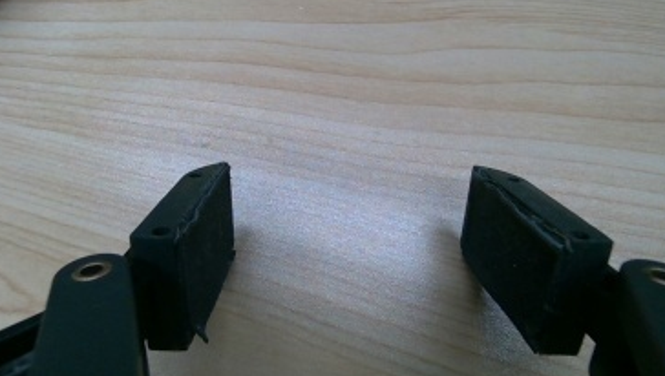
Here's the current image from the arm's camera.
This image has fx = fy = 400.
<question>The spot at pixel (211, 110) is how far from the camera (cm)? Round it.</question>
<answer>13 centimetres.</answer>
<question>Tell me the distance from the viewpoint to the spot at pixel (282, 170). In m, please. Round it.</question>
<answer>0.12 metres.</answer>
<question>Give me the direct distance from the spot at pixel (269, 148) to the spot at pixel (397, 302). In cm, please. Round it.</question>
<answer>6 centimetres.</answer>
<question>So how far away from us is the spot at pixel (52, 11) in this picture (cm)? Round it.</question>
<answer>15 centimetres.</answer>
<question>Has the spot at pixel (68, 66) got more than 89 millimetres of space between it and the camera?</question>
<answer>Yes.</answer>
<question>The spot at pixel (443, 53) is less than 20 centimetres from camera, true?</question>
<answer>Yes.</answer>
